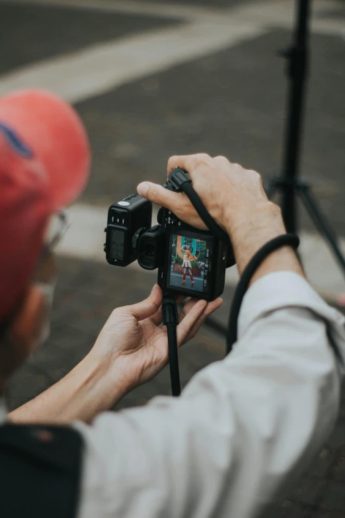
Where along the depth axis is the camera lcd screen located at x=190, y=261, counting from the camera?
Answer: around 4.4 feet
Measure point x=200, y=214 to the camera lcd screen located at x=190, y=261, straight line.
Answer: around 0.5 feet
Say the depth of the camera located at x=165, y=249.
Answer: around 4.4 feet
How far back from the lens is point x=124, y=382?
Answer: around 4.4 feet
What's the as-the-crow-flies distance from point x=124, y=382 to the camera located at x=165, y=249?
Answer: around 0.6 feet
